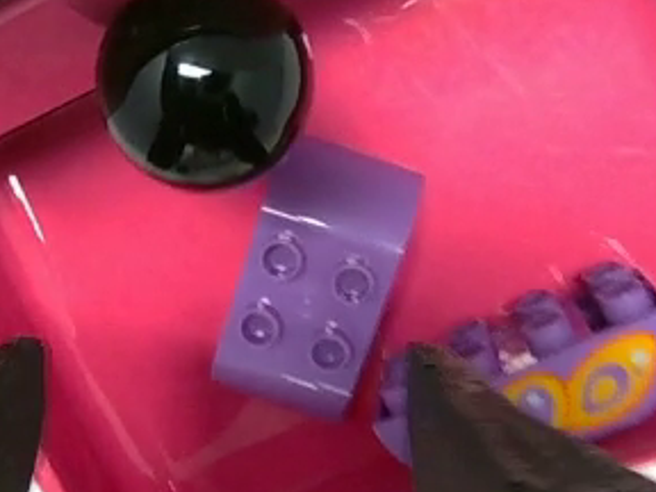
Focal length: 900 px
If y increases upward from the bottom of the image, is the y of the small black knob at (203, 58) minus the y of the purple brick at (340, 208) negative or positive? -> positive
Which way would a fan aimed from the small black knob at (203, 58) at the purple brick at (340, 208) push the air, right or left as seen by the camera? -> right
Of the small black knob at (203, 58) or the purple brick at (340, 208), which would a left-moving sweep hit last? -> the small black knob
